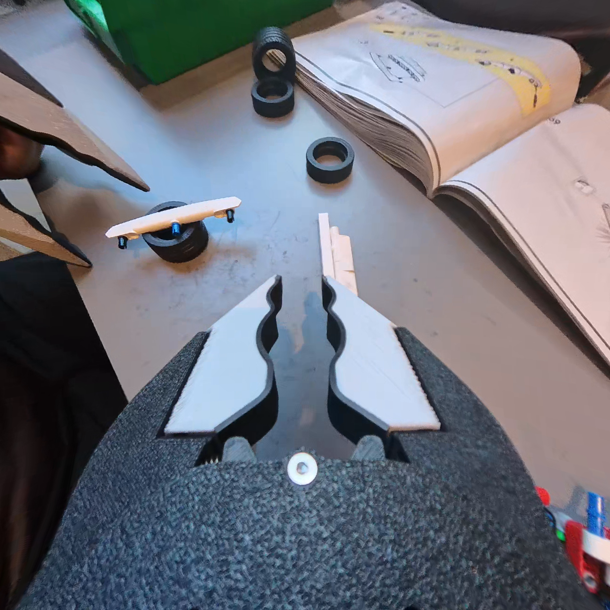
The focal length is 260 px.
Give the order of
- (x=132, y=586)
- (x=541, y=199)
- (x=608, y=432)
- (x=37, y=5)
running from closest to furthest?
(x=132, y=586) < (x=608, y=432) < (x=541, y=199) < (x=37, y=5)

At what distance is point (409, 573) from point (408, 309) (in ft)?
0.537

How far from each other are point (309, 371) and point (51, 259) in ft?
1.283

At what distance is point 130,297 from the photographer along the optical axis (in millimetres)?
192

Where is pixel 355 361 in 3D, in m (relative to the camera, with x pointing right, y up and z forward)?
(0.016, -0.018, 0.082)

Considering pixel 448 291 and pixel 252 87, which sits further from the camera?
pixel 252 87

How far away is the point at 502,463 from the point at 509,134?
286 mm

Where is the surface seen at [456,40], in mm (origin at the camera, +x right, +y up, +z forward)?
(153, 267, 258)

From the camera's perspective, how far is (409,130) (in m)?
0.204

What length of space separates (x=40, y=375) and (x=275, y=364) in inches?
10.87

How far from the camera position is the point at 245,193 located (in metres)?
0.228

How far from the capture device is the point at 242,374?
7.7 cm

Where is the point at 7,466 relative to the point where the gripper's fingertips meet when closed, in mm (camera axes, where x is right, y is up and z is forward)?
(-231, -139, 46)

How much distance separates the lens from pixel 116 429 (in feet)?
0.204

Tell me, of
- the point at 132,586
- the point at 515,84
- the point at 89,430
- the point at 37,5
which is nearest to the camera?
the point at 132,586

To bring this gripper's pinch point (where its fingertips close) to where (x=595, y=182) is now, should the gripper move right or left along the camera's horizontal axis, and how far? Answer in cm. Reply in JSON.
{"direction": "right", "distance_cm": 24.4}

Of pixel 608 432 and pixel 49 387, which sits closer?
pixel 608 432

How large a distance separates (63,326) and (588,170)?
549 millimetres

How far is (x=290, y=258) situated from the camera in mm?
204

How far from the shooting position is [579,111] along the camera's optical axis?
238mm

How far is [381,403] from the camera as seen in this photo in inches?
2.73

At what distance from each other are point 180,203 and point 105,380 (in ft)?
0.719

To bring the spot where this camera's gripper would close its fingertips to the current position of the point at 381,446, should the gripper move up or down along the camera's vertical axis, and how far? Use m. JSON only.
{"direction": "down", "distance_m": 0.047}

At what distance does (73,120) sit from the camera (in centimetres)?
17.6

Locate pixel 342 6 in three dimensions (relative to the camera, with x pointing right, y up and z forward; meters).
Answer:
(0.050, 0.397, 0.340)

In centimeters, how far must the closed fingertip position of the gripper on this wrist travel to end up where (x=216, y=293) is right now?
7.8

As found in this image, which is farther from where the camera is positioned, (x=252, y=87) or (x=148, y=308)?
(x=252, y=87)
